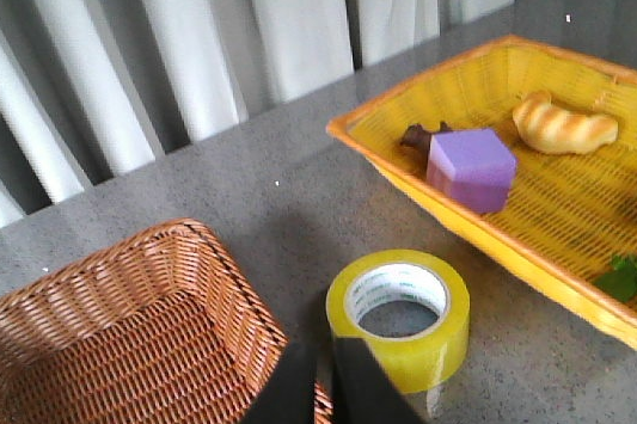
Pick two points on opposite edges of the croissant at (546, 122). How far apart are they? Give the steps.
Actual size ~ 9.8 cm
Opposite edges: (514, 109), (601, 144)
Size in the image = sqrt((601 - 514)**2 + (144 - 109)**2) = 94 px
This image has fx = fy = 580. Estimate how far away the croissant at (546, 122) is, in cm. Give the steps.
Distance = focal length * actual size / size in the image = 580 * 9.8 / 94 = 60.5 cm
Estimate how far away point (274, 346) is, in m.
0.419
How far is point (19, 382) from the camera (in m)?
0.491
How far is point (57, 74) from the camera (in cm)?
62.0
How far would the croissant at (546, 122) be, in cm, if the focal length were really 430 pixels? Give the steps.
Distance = focal length * actual size / size in the image = 430 * 9.8 / 94 = 44.8 cm
